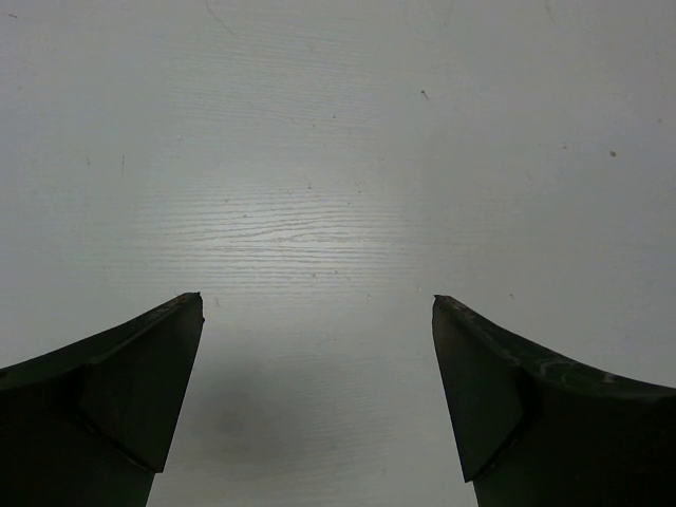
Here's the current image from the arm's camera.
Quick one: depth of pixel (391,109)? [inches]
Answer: 14.5 inches.
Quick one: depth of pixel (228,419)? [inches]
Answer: 12.4 inches.
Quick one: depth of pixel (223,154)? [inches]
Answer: 13.2 inches.
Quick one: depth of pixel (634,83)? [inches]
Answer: 16.8 inches.
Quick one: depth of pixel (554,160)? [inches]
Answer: 15.6 inches.
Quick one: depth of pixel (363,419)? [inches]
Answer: 13.2 inches.
